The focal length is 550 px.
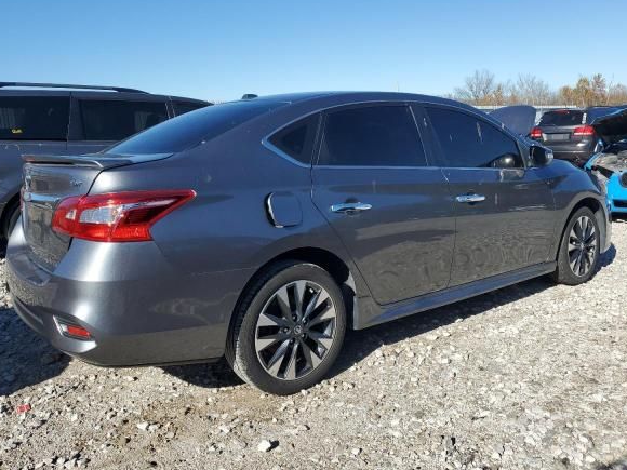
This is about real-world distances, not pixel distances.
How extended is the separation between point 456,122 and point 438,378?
1855 millimetres

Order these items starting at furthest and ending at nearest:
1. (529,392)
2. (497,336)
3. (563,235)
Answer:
(563,235)
(497,336)
(529,392)

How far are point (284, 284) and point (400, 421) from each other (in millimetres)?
909

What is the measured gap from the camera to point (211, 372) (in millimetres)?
3389

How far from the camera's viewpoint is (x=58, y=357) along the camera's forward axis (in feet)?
11.7

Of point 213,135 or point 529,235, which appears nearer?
point 213,135

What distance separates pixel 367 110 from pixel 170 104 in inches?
168

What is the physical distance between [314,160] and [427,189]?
880mm

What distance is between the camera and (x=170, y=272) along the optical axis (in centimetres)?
254

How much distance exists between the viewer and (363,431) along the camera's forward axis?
2721 mm

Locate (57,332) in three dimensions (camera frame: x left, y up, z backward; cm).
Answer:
(122, -47, -265)

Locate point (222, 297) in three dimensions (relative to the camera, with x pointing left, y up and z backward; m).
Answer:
(0.45, -0.31, -2.72)

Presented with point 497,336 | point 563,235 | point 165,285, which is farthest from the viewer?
point 563,235

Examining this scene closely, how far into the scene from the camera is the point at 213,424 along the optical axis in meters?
2.81

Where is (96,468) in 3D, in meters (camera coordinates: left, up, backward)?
(0.96, -1.03, -2.46)

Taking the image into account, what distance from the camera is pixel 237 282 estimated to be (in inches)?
108

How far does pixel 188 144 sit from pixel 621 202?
676cm

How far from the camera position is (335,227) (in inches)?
121

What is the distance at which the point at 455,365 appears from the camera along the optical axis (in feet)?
11.2

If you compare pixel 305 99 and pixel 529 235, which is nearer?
pixel 305 99

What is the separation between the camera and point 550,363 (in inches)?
134

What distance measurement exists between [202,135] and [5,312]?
247 cm

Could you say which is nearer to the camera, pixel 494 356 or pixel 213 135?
pixel 213 135
